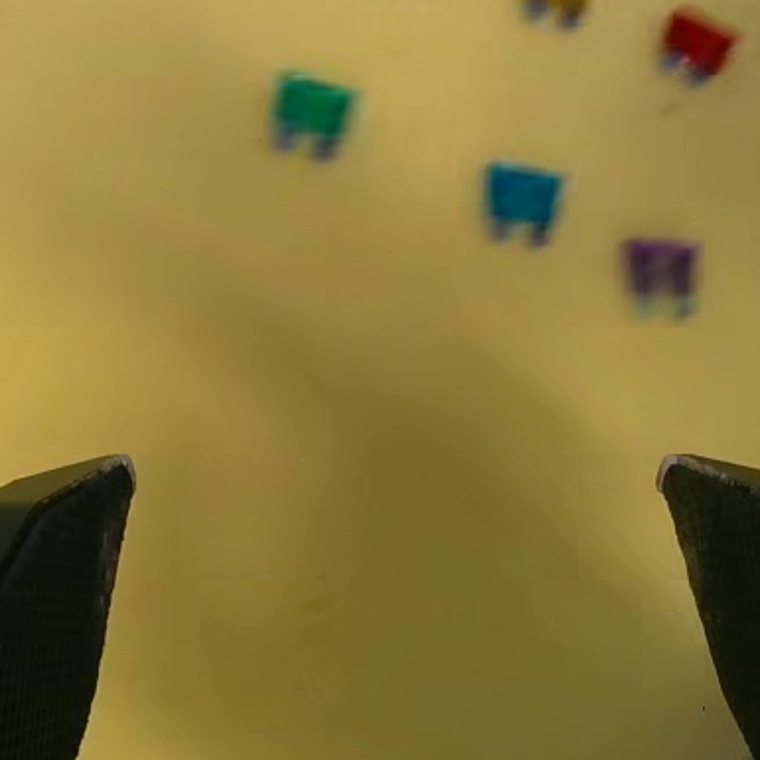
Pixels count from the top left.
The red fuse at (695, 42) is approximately 2 cm in width.
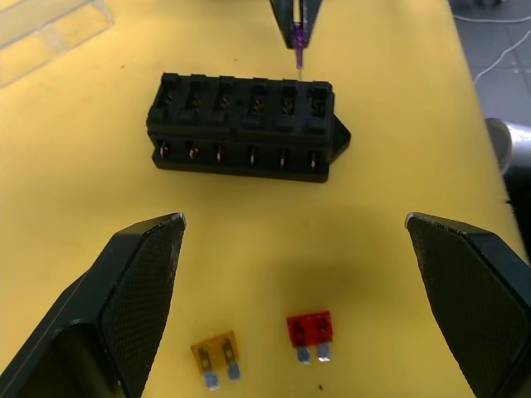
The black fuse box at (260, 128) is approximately 5 cm in width.
